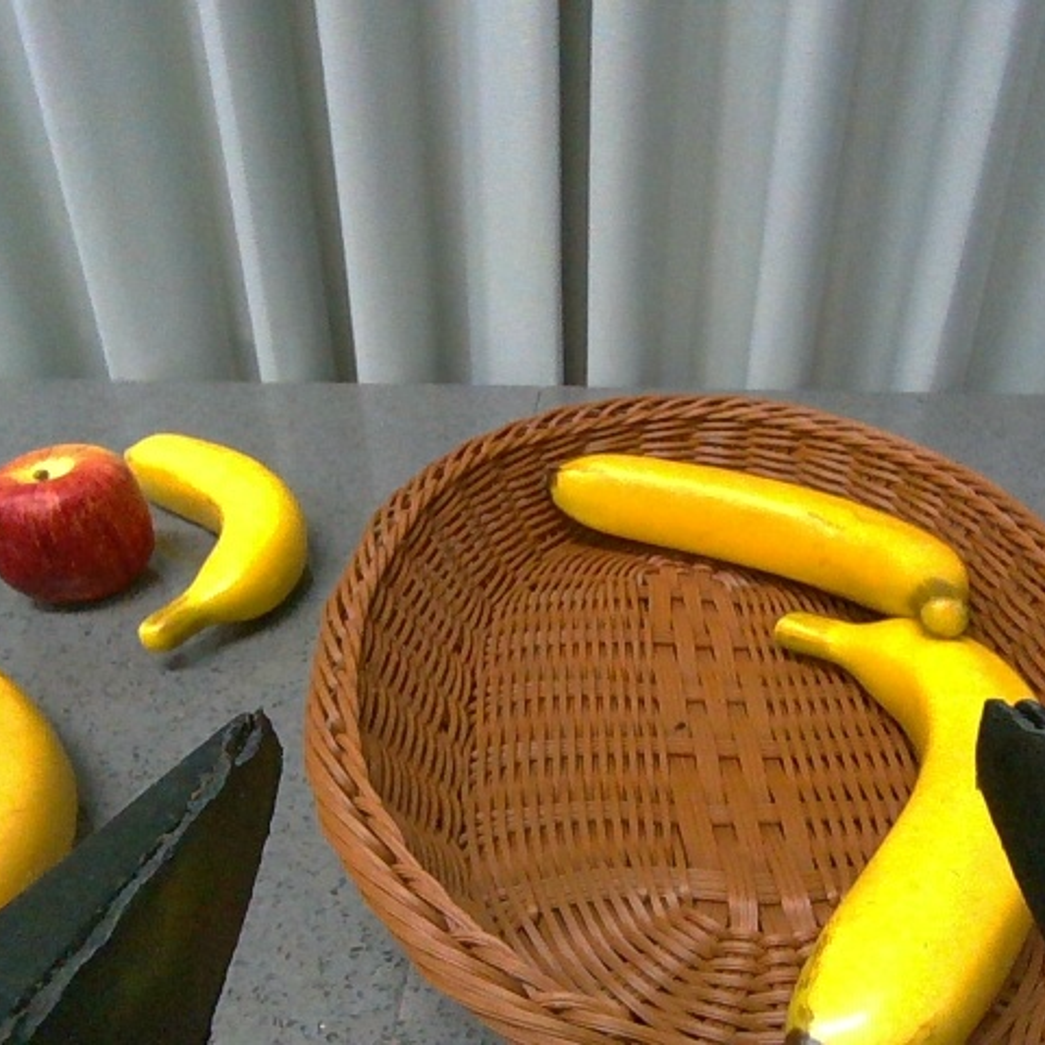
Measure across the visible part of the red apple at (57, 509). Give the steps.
Actual span ≈ 7.0 cm
Edge pixels: (30, 451), (99, 597)
Span in pixels = √((99 - 30)² + (597 - 451)²) = 161 px
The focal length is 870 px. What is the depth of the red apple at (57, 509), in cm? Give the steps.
Depth = focal length × actual span / span in pixels = 870 × 7.0 / 161 = 37.8 cm
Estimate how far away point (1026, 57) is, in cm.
51.4
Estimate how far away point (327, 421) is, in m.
0.580
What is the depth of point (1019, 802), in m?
0.097
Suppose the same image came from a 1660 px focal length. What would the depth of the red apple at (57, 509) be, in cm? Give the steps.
Depth = focal length × actual span / span in pixels = 1660 × 7.0 / 161 = 72.2 cm
